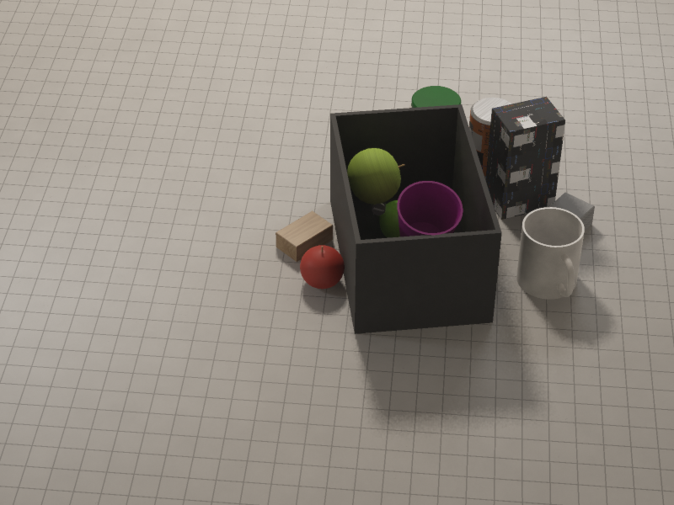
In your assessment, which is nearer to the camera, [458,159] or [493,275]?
[493,275]

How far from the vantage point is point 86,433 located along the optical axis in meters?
1.997

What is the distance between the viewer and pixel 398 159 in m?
2.316

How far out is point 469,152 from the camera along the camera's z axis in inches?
86.53

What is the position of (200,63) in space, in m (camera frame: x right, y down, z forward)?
(-0.241, -0.333, 2.649)

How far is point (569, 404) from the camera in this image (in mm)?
2039

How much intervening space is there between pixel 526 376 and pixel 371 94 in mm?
699

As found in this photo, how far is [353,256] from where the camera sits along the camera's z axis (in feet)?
6.804

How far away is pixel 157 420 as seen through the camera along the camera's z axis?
2015 millimetres

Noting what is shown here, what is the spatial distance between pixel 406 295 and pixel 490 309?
129 millimetres

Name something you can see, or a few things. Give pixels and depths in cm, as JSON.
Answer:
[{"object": "box", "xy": [524, 156], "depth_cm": 226.1}, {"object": "cup", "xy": [428, 209], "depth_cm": 212.8}]

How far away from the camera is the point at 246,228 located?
7.589 feet

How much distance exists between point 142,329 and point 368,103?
64.2 cm

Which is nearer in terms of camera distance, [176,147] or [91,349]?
[91,349]

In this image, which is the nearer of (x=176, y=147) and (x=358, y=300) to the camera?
(x=358, y=300)

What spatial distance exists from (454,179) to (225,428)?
0.588m

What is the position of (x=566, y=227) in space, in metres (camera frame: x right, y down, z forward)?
(0.337, -0.036, 2.206)

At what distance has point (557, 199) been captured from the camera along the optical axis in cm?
230.8
